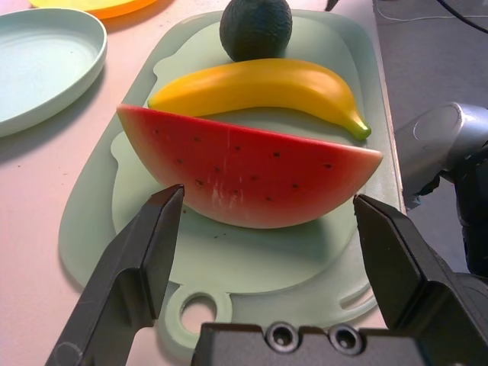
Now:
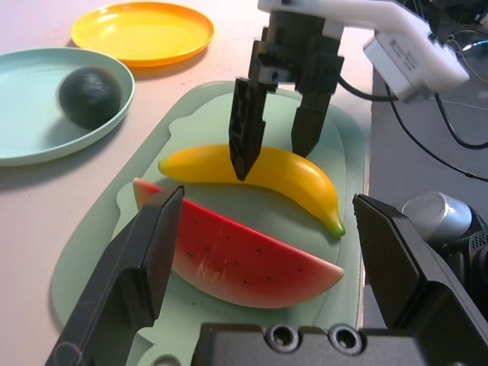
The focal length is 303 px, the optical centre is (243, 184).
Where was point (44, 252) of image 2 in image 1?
[45, 217]
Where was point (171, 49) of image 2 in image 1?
out of view
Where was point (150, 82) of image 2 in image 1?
[125, 32]
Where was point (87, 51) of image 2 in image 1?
[48, 9]
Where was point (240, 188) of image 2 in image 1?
[243, 112]
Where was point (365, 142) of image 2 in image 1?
[374, 43]
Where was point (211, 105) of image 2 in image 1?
[195, 40]
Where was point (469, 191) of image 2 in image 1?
hidden
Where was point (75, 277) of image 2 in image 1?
[83, 235]
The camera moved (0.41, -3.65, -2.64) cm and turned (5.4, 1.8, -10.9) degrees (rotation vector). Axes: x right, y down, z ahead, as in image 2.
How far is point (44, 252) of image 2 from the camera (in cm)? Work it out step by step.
Same point in image 1: (45, 217)
Lens distortion: small
Corrected for the turn = (45, 217) rotated by (-5.4, -1.8, 10.9) degrees = (24, 207)
Shift in y = 207 - 252 = -45 px
Pixels from centre = 207 - 184 = 23 px
Depth = (focal length * move down - pixels from centre * move ahead) / shift = (303 * (-3.65) - 23 * (-2.64)) / (-45) = (-1105.95 - (-60.72)) / (-45) = -1045.23 / (-45) = 23.2 cm
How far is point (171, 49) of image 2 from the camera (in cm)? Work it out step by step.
Same point in image 1: out of view, so can't triangulate
Estimated depth ~ 43.2 cm
